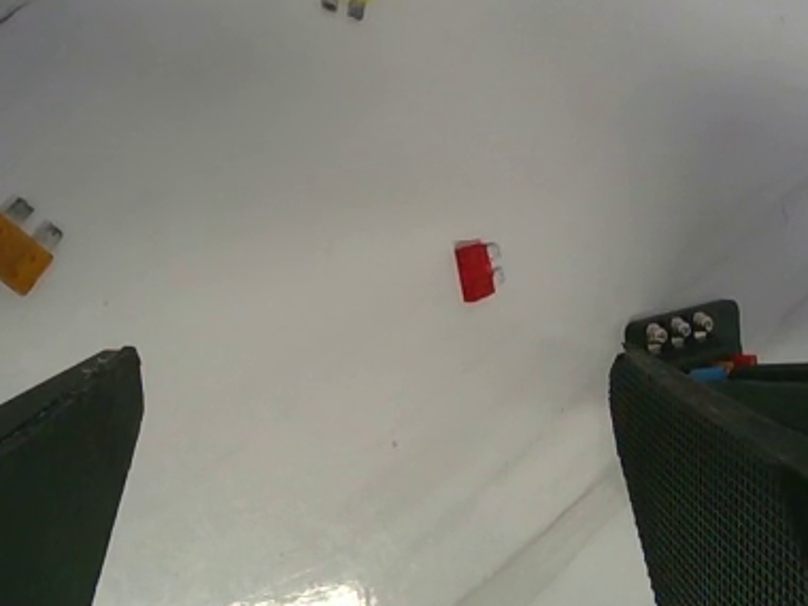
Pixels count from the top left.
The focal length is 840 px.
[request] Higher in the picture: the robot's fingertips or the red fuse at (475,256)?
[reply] the red fuse at (475,256)
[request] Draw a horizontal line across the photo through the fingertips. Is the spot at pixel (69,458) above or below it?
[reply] below
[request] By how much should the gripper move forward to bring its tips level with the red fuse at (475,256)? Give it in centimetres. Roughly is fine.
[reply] 10 cm
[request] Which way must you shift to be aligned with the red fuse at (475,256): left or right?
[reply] right
